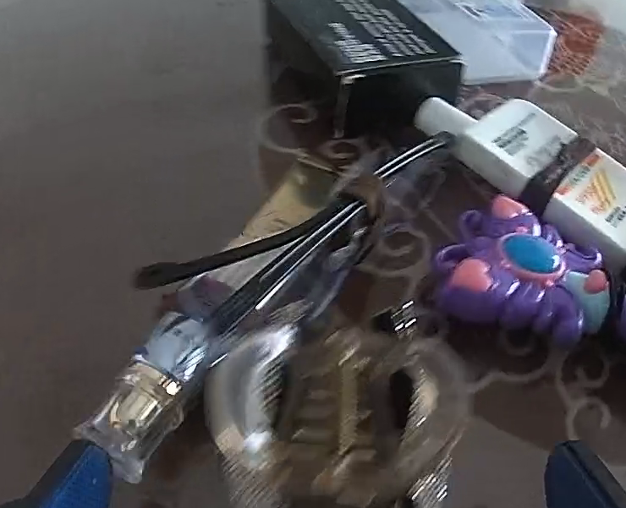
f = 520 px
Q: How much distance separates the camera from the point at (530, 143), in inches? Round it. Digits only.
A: 8
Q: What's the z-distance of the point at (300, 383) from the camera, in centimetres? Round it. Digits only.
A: 10
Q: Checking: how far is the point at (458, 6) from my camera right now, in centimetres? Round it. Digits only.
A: 25
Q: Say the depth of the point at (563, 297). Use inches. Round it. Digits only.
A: 6
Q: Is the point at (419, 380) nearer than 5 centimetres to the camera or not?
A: no
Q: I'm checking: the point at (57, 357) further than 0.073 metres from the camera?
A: yes
